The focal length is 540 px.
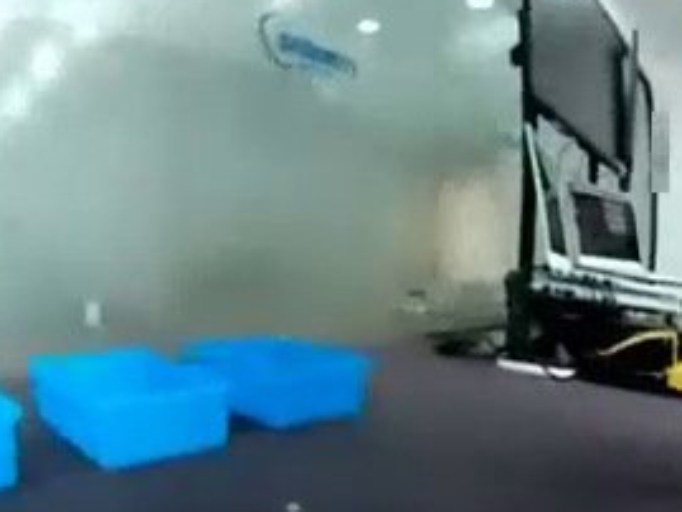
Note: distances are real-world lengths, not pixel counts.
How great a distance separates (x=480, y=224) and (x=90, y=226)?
98.3 centimetres

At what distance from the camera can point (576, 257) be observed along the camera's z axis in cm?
137.9

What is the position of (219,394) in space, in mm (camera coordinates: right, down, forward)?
(-90, 102, 384)

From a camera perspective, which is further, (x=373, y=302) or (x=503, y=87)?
(x=503, y=87)

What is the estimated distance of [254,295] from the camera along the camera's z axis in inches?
33.94

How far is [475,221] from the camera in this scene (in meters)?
1.339

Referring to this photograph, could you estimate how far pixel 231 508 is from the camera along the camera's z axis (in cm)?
29.2

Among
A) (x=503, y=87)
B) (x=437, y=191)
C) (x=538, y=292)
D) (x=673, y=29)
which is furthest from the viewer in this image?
(x=673, y=29)

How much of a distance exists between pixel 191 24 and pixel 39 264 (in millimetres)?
425

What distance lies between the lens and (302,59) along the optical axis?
3.004 feet

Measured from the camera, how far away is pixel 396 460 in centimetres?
39.1

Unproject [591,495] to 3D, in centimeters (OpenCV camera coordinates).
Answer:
(18.3, 16.0, 32.5)

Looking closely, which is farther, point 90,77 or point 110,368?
point 90,77

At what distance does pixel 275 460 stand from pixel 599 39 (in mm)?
1117

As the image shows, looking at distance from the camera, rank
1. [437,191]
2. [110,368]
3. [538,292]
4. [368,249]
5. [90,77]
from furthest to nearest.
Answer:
[437,191], [368,249], [538,292], [90,77], [110,368]

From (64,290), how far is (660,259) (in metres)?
3.852

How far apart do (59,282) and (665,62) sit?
366.5 centimetres

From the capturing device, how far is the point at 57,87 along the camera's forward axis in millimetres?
616

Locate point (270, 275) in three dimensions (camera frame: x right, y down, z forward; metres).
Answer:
(-0.116, 0.030, 0.881)

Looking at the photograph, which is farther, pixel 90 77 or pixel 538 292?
pixel 538 292

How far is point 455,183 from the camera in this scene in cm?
126.6

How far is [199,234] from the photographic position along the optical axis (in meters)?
0.782

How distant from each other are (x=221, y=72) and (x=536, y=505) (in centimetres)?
73.5
